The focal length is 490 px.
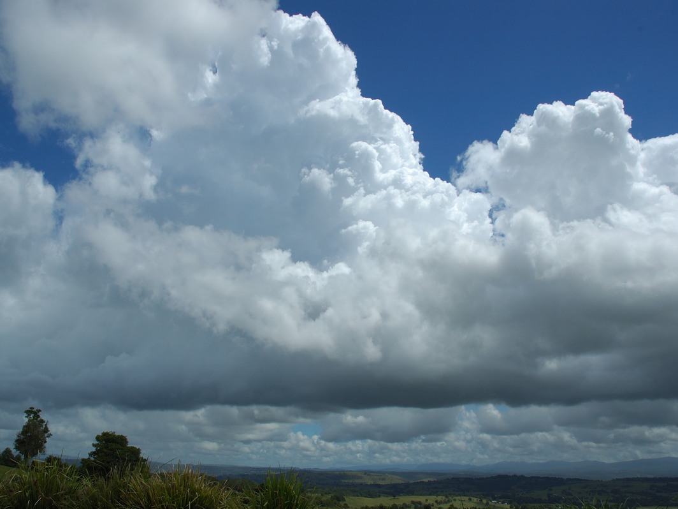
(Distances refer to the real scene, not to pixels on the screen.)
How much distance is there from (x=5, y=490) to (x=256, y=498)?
10745mm

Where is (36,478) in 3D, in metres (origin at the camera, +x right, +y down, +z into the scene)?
(-12.22, 8.97, 19.83)

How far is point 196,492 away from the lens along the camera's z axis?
18.0 meters

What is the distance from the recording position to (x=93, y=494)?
63.7ft

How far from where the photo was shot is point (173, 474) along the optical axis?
60.4 feet

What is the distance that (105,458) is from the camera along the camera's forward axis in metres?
73.6

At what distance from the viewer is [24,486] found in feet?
64.1

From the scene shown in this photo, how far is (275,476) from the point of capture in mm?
17360

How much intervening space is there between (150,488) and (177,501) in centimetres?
110

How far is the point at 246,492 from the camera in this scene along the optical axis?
726 inches

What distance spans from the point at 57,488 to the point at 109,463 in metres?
60.2

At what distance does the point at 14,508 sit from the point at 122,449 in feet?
201

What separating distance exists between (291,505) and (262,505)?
1.03 m

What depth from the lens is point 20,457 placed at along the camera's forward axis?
70.9 ft

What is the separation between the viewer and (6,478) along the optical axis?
2068cm

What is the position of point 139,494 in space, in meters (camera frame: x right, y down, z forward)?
(-7.23, 8.61, 17.73)

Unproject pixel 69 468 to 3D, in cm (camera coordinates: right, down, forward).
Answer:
(-1209, 949, 2197)

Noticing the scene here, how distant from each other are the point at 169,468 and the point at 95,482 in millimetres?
4518
